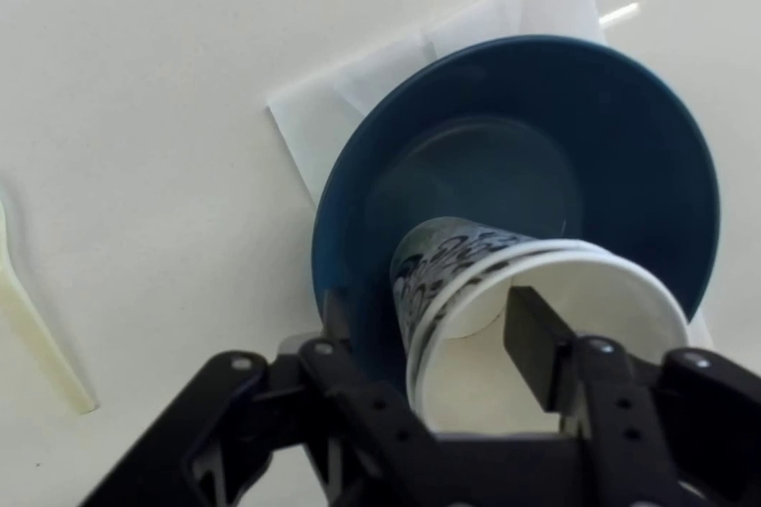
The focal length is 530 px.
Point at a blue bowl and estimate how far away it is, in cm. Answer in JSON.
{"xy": [533, 140], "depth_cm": 27.4}
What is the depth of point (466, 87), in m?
0.23
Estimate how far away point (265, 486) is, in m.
0.32
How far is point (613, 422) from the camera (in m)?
0.09
